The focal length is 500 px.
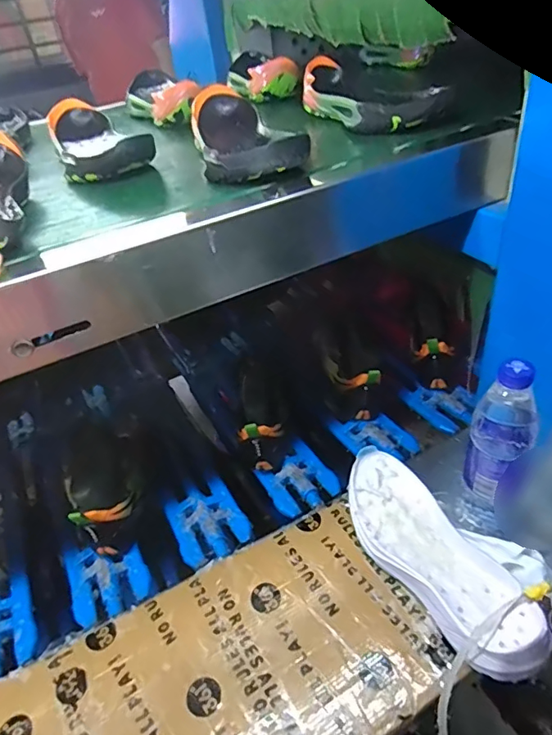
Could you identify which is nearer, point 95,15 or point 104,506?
point 104,506

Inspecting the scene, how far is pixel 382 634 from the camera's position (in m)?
0.52

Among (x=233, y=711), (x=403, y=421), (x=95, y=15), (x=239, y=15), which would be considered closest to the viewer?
(x=233, y=711)

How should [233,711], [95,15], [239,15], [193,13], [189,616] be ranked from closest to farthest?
[233,711]
[189,616]
[239,15]
[193,13]
[95,15]

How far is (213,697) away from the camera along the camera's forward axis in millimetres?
491

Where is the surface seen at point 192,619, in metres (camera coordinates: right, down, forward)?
(-0.092, 0.278, 0.555)

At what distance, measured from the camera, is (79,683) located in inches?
20.37

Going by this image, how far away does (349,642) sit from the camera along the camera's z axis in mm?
520

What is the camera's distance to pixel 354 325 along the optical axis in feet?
2.63

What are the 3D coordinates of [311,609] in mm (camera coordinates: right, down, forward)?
(39, 265, 550)

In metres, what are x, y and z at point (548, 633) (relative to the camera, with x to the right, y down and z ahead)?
(0.247, 0.242, 0.456)

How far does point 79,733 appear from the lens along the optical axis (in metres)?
0.48

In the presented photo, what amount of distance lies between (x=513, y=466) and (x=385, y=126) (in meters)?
0.42

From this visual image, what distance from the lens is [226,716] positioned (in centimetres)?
47.8

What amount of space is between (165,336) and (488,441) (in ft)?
2.33

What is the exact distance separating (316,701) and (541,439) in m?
0.36

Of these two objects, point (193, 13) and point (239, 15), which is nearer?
point (239, 15)

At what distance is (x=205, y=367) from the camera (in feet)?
3.29

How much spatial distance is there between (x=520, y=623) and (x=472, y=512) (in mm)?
149

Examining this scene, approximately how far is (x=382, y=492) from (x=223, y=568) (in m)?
0.21

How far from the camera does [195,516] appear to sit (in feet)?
2.31

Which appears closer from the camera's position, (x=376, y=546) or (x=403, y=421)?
(x=376, y=546)

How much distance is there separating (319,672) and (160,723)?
0.16 m
